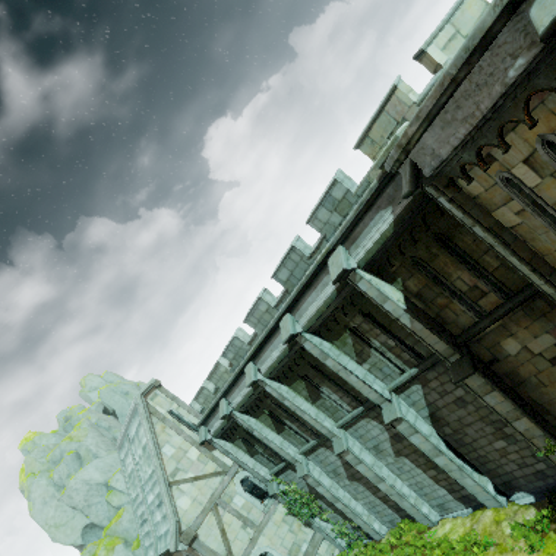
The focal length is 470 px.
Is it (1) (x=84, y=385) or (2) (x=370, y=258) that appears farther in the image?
(1) (x=84, y=385)

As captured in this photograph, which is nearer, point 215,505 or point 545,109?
point 545,109

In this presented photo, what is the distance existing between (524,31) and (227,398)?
1816cm

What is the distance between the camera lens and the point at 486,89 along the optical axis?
6530 millimetres

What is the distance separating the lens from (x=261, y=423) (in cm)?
2094

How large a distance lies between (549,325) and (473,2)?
9.05 m

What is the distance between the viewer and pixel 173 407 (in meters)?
24.7

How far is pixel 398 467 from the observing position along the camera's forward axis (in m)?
17.2

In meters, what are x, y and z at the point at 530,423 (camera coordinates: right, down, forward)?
(7.12, 4.08, 12.00)

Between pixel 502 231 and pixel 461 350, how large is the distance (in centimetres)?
486

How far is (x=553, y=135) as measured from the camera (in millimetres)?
6506

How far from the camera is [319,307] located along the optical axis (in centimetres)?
1448

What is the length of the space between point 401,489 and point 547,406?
767 cm

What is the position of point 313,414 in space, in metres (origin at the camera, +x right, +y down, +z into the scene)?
(1.46, 5.43, 17.94)

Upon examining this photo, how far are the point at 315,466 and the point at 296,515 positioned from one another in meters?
4.67

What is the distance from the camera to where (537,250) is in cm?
855

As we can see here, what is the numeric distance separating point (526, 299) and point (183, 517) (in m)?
18.5

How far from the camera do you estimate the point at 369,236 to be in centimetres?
1232

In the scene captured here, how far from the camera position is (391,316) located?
13008 millimetres

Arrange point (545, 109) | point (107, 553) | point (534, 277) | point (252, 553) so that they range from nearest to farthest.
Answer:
point (545, 109) → point (534, 277) → point (252, 553) → point (107, 553)

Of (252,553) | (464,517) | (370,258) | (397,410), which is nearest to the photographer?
(370,258)

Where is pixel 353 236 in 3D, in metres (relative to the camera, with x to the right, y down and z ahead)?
(2.08, -1.07, 12.64)
